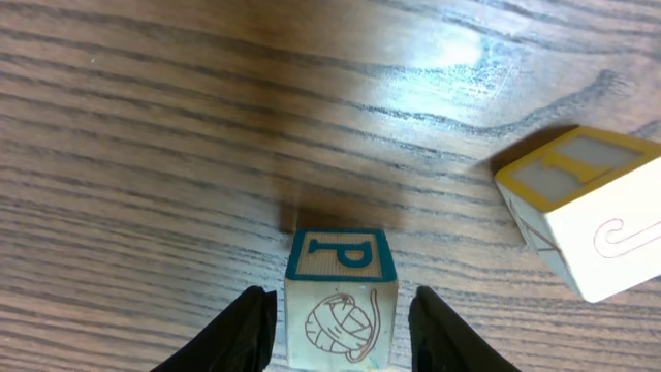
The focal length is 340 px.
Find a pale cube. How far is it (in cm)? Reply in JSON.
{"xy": [341, 289], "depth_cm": 8.4}
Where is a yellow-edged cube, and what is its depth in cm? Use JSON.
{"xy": [584, 211], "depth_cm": 7.6}
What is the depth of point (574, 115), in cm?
9.8
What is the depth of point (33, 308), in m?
0.13
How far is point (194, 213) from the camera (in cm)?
11.1
